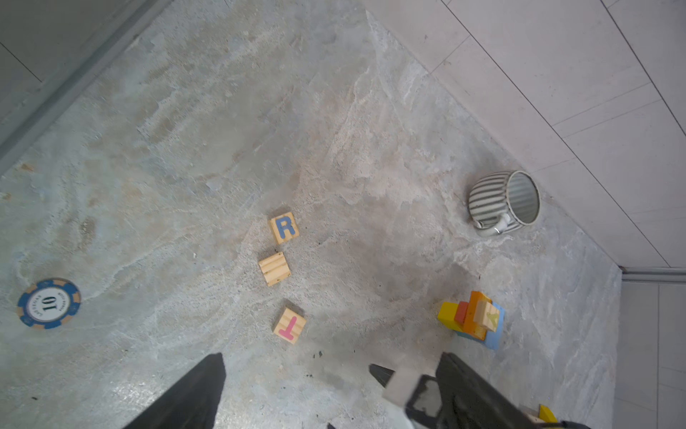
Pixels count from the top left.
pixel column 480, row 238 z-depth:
17.9 inches
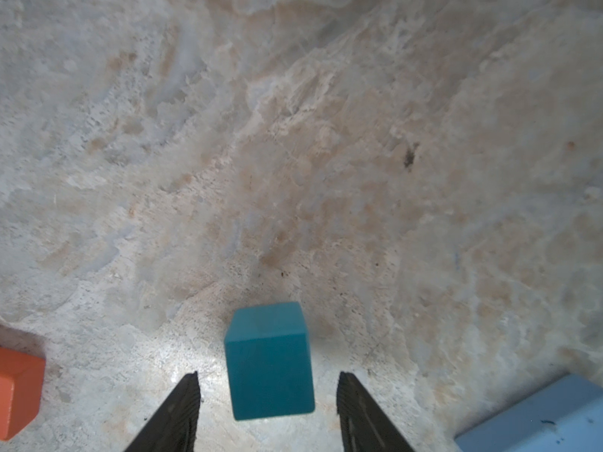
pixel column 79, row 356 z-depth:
4.1 inches
